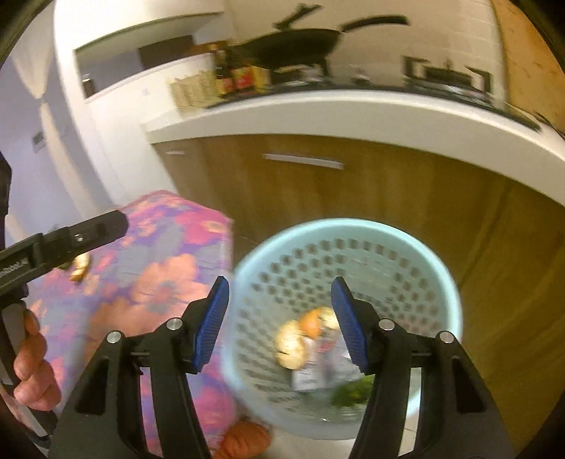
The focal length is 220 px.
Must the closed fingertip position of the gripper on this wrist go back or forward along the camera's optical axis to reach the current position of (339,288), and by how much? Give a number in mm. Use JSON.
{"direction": "back", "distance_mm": 23}

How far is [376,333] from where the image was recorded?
0.233ft

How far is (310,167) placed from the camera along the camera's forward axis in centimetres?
33.3

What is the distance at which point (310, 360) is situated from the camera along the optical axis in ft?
1.00

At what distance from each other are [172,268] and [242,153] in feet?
0.93

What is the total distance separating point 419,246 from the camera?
0.750 feet

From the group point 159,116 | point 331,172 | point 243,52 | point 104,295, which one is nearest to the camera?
point 104,295

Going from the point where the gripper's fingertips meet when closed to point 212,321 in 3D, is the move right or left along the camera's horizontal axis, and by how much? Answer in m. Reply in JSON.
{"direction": "left", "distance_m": 0.032}

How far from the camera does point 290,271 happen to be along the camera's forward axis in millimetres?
327

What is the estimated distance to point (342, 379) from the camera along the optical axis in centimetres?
27.3

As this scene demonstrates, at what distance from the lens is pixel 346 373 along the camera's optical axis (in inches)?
10.97

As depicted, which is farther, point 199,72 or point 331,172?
point 199,72

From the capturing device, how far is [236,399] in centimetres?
15.4

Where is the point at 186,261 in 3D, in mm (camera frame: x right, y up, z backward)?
(-104, -35, -221)

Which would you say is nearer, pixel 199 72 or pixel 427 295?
pixel 427 295

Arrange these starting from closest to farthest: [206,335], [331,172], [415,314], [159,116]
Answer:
[206,335] → [415,314] → [331,172] → [159,116]

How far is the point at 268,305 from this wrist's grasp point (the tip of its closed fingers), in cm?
20.3

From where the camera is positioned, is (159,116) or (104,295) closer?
(104,295)

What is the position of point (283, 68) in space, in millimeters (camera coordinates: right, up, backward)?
(6, 467, -506)

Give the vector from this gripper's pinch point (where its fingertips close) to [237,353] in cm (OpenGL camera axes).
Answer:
(-5.0, -10.0, -7.7)

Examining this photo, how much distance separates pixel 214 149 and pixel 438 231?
1.568ft

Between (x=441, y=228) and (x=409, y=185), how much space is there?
8.0 centimetres

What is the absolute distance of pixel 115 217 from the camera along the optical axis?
4.46 inches

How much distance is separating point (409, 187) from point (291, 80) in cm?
44.4

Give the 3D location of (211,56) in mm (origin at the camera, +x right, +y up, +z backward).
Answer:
(-323, 796, -725)

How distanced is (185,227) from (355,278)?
10.83 inches

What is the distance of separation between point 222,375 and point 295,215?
0.33 m
